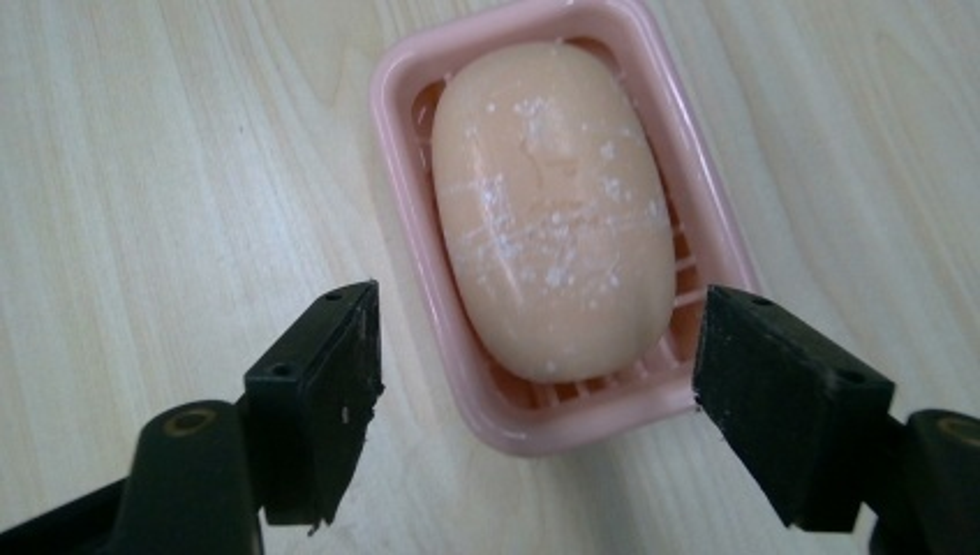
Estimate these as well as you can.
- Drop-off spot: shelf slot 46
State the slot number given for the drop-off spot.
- The drop-off spot is shelf slot 46.
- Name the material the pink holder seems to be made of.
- Plastic
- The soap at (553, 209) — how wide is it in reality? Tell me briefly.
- 2.3 in, roughly.
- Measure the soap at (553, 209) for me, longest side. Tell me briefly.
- 3.6 in or so.
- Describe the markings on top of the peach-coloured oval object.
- It has white specks and patches scattered over its smooth surface.
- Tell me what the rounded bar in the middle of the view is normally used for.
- Washing hands or body
